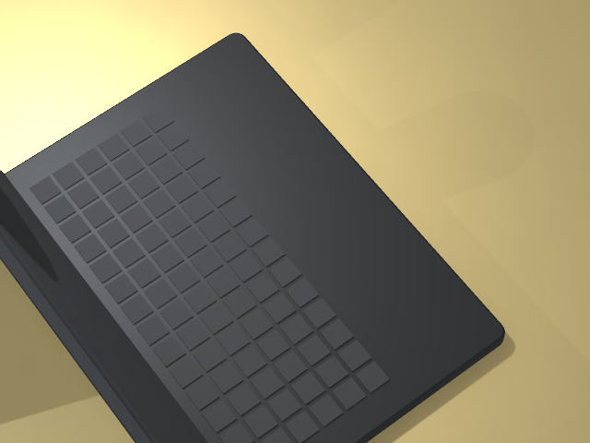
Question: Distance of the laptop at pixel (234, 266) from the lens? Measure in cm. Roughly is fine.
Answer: ~101 cm

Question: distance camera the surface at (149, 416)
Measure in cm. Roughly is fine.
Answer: ~82 cm

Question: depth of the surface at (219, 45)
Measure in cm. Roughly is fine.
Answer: ~110 cm

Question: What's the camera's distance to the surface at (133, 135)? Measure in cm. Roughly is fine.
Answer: ~106 cm

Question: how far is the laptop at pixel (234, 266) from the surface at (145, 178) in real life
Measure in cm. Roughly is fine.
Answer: ~9 cm

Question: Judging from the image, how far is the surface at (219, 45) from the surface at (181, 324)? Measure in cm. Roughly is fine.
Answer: ~22 cm

